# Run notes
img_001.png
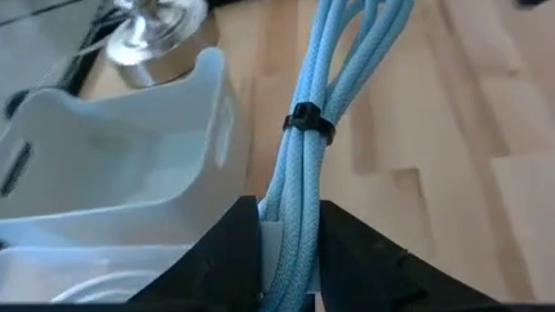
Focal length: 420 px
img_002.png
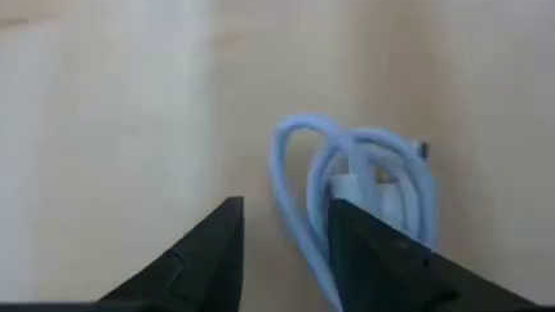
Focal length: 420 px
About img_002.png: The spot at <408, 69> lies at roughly 116 millimetres from the camera.
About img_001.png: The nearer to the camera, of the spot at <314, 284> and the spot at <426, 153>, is the spot at <314, 284>.
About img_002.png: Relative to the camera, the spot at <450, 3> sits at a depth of 122 millimetres.
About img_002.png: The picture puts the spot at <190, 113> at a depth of 105 millimetres.
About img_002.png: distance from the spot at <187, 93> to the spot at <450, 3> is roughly 80 millimetres
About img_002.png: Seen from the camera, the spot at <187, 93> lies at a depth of 106 millimetres.
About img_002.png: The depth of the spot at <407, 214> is 103 millimetres.
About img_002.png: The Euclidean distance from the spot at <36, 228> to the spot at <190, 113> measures 46 millimetres.
